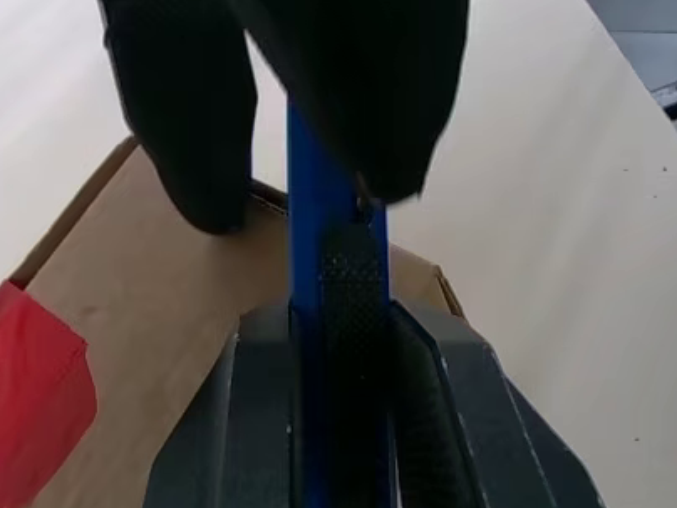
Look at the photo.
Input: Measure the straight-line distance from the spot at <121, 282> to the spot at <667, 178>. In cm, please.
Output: approx 16.8 cm
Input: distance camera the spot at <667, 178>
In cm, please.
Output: Around 21.2 cm.
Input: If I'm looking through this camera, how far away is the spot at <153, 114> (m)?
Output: The camera is 0.130 m from the spot at <153, 114>.
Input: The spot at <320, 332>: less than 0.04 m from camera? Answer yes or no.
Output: no
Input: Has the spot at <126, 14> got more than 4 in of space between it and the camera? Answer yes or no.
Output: yes
